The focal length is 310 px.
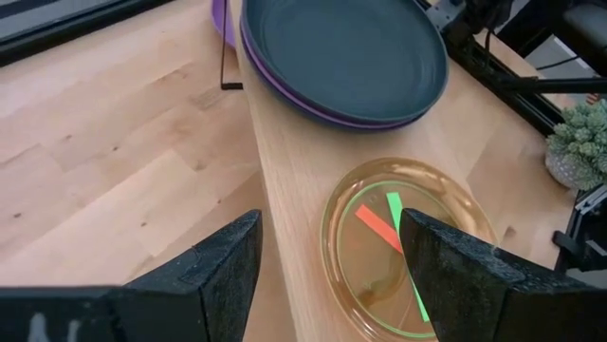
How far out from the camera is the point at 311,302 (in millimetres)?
215

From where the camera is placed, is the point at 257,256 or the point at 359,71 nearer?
the point at 257,256

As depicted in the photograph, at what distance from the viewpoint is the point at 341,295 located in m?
0.21

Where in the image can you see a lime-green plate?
[398,248]

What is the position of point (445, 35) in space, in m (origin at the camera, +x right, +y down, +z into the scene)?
(0.288, -0.285, 0.630)

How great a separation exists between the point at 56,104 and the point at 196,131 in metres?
0.17

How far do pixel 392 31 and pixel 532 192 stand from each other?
417mm

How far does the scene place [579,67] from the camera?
75.9 cm

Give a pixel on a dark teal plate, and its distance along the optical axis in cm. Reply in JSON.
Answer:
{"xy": [342, 52], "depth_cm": 28.6}

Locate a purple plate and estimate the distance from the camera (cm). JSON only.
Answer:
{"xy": [284, 90], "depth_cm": 24.1}

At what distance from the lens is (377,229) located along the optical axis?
0.824ft

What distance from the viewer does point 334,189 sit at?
0.24 meters

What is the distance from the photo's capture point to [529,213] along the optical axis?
509 mm

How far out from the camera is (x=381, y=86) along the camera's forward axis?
11.08 inches

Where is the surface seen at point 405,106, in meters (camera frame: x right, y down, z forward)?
(0.089, -0.060, 0.275)

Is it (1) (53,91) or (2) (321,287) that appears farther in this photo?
(1) (53,91)

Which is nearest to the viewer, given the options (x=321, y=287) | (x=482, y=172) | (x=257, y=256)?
(x=257, y=256)

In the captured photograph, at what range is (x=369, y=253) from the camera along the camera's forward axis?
0.24 meters

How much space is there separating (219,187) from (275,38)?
0.640 ft

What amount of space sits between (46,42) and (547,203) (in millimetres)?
800
